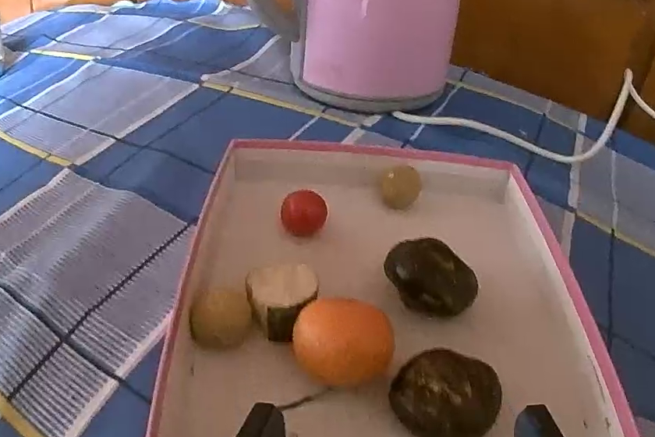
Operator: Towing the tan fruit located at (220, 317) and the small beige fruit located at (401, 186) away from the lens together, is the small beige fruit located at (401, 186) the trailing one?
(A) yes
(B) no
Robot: (B)
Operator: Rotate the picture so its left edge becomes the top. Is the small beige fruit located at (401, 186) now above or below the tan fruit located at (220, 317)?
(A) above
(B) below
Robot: (B)
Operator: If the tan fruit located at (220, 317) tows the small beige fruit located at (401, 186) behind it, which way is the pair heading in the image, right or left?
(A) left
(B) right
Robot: (A)
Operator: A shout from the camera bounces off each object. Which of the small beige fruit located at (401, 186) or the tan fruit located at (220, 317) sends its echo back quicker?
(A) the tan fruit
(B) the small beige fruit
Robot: (A)
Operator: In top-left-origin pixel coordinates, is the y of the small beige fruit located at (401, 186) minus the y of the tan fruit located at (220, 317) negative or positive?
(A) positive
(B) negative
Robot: (B)
